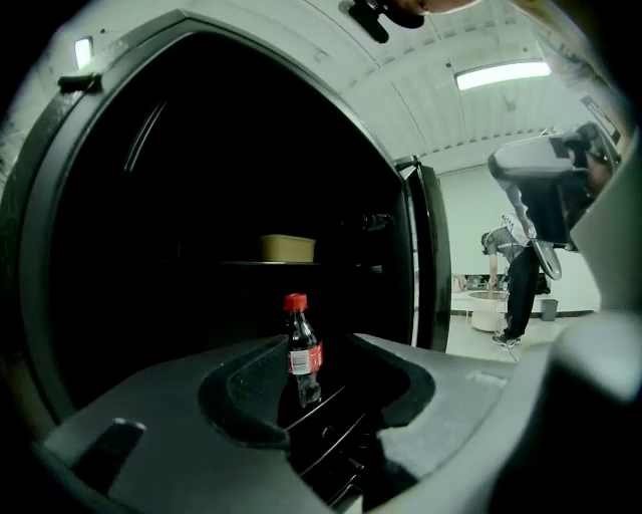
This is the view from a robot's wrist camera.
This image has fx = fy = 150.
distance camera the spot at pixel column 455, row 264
218.8 cm
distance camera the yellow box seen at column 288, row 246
24.8 cm
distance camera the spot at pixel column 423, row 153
217.1 cm
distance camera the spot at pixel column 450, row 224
223.3 cm
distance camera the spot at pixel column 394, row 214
24.3 cm
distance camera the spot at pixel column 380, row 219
25.4 cm
